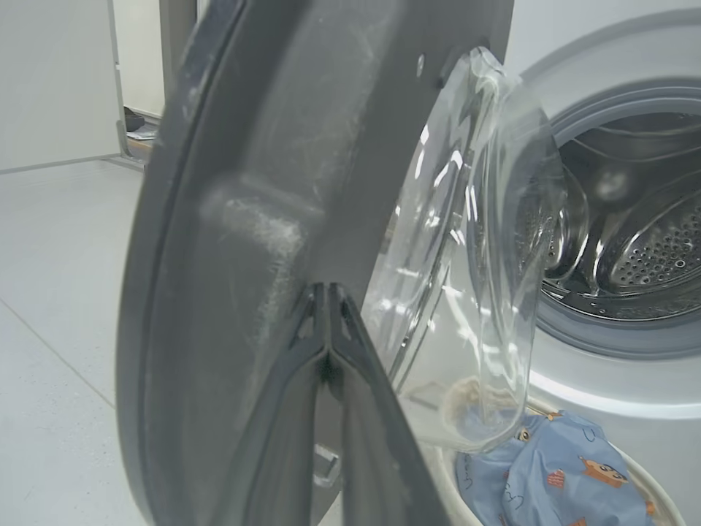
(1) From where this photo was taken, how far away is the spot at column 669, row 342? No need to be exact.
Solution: 44 cm
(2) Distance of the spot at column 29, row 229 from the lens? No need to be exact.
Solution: 108 cm
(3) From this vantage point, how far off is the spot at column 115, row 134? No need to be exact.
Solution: 165 cm
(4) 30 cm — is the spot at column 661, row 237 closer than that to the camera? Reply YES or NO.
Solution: NO
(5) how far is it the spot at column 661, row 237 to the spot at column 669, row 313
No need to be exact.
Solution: 32 cm
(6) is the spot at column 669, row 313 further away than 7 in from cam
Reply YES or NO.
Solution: YES
